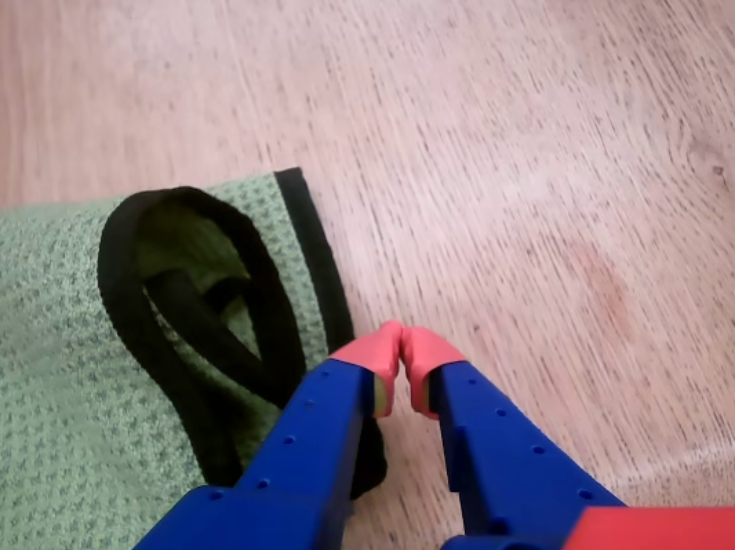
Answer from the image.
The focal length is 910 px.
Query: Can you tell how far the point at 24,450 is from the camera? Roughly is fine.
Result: It's roughly 21 cm from the lens.
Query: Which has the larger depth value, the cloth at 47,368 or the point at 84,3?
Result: The point at 84,3 is deeper.
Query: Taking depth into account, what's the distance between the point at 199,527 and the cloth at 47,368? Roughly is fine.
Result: Somewhere around 13 cm.
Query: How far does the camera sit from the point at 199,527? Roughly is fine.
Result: Approximately 10 cm.
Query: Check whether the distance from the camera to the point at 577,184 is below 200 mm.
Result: No
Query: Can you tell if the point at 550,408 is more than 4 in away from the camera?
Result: Yes
